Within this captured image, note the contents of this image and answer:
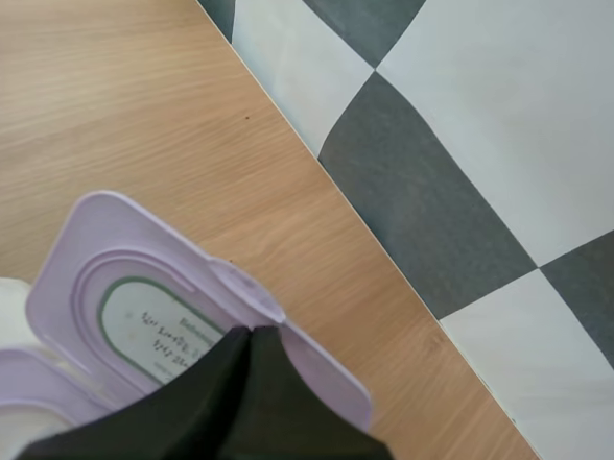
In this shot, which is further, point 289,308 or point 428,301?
point 428,301

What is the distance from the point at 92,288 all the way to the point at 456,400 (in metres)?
0.232

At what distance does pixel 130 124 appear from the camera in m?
0.284

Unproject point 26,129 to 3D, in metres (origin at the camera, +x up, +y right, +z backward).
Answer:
(0.065, -0.181, -0.257)

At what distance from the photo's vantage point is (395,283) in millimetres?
292

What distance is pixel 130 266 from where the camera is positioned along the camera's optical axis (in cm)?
13.3

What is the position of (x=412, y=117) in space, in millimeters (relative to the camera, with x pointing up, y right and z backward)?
(70, 66, -253)

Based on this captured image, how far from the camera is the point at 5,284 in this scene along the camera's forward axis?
0.159 meters

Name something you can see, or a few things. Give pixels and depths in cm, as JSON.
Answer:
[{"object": "lid", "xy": [143, 311], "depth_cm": 13.2}]

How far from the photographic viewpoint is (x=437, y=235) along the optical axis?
0.268 meters

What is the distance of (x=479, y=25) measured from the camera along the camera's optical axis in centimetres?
19.7

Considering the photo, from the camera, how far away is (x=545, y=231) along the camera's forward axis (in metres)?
0.209

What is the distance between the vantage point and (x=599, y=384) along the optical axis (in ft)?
0.704

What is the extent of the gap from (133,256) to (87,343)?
0.108ft

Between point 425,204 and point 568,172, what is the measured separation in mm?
94

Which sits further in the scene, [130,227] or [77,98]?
[77,98]

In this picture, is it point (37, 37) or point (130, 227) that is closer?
point (130, 227)

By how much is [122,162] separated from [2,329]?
0.500 ft
